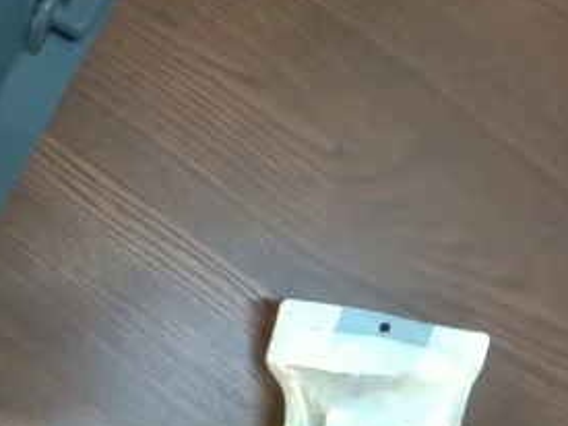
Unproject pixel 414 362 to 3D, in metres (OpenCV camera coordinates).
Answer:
(0.090, 0.106, 0.479)

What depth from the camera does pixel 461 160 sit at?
1.799 feet

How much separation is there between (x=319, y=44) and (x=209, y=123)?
0.353 feet

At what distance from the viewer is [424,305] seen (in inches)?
20.34

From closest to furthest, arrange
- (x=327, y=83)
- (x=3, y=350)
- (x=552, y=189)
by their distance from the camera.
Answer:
(x=3, y=350) < (x=327, y=83) < (x=552, y=189)

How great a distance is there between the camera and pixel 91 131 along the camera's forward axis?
1.492 feet

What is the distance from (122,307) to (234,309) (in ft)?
0.256

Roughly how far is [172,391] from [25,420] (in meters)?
0.098

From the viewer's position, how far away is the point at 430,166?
538 mm

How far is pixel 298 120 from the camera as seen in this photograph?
50.8cm

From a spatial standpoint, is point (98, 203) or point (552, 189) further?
point (552, 189)

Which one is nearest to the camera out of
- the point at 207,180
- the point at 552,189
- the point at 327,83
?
the point at 207,180

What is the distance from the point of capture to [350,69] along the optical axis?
529 mm

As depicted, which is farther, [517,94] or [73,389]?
[517,94]

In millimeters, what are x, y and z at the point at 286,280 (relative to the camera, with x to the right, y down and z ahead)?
(0, 48, 483)

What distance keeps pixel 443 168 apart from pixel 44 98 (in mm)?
416

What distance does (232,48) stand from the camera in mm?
500

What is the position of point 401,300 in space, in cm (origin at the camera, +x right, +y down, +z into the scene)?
(8.6, 6.6, 51.1)

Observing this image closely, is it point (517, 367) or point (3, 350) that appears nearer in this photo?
point (3, 350)

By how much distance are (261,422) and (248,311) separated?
78mm

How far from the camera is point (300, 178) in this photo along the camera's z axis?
0.500 meters

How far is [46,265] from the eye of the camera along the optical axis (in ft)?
1.410

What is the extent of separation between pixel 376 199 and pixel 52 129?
9.50 inches
